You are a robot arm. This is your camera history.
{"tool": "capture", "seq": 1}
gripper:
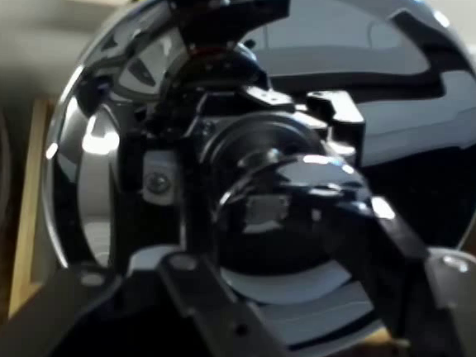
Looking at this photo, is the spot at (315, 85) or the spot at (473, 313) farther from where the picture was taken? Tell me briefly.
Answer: The spot at (315, 85), I'd say.
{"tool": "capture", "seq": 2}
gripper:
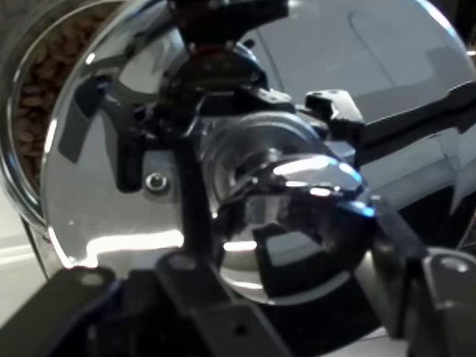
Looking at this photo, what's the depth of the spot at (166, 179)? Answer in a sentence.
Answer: That's 16.9 cm.
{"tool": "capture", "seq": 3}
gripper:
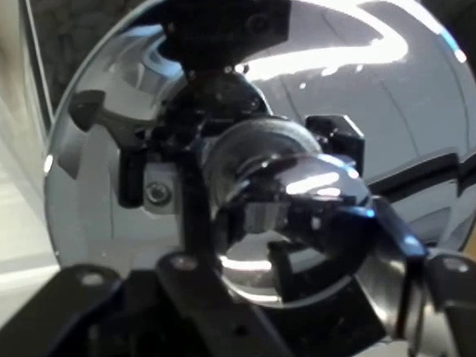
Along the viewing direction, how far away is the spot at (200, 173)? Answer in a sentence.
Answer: I'd estimate 16.7 cm.
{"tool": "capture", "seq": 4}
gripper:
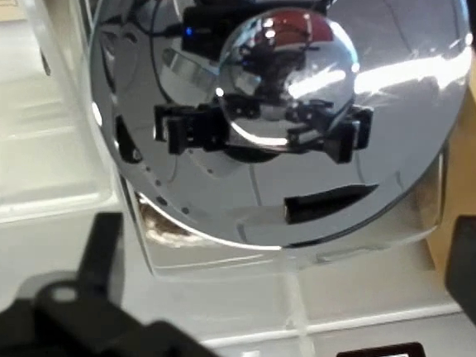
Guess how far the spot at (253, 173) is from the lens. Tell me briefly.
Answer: Close to 21.6 cm.
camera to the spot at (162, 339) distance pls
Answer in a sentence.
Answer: I'd estimate 9.3 cm.
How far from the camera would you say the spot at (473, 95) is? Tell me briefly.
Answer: About 27.7 cm from the camera.
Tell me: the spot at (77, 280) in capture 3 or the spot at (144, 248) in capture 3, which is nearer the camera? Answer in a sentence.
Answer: The spot at (77, 280) in capture 3 is closer.
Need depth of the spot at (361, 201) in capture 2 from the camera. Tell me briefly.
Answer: 15.5 cm or so.
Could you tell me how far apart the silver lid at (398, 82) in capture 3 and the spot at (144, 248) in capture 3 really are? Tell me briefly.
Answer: About 8.7 cm apart.
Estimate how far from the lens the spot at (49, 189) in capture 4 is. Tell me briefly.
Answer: About 39.6 cm.
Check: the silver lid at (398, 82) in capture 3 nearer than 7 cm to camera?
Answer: No
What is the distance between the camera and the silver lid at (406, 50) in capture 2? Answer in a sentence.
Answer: It's about 16.9 cm away.
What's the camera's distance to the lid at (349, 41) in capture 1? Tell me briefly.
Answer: Roughly 16.7 cm from the viewpoint.
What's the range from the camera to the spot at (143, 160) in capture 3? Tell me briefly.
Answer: Roughly 16.9 cm.
